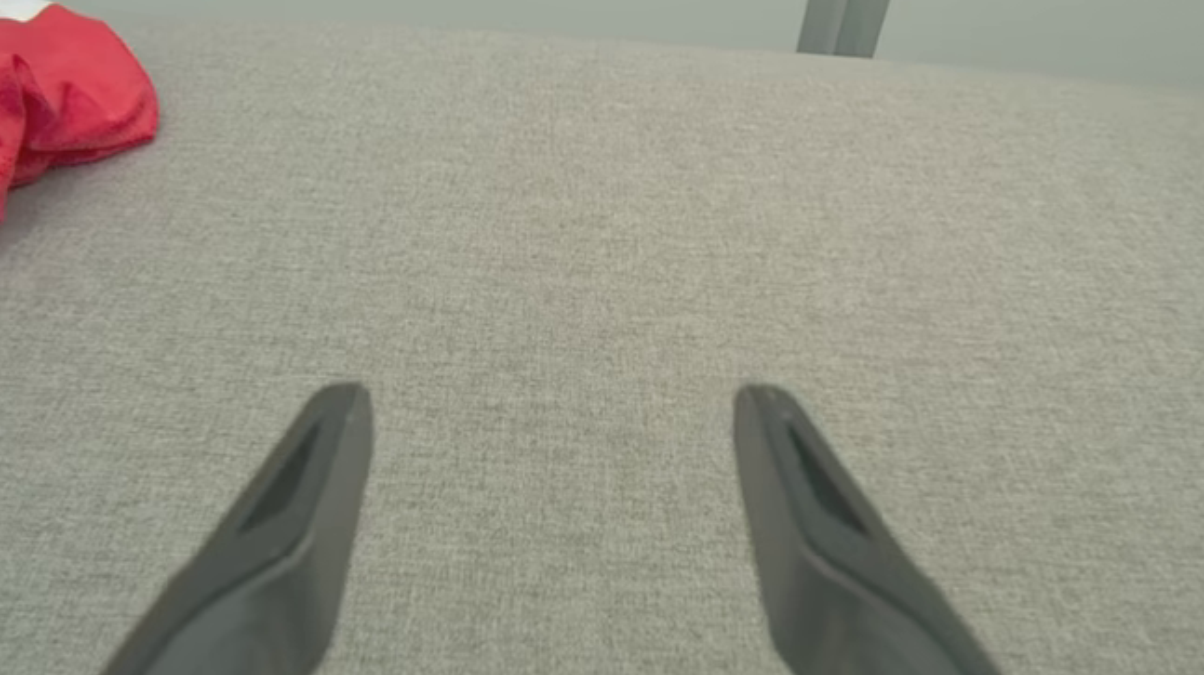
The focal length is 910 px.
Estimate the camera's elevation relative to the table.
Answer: 17.1cm
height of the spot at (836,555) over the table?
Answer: 10.4cm
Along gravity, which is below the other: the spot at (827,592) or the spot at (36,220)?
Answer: The spot at (36,220)
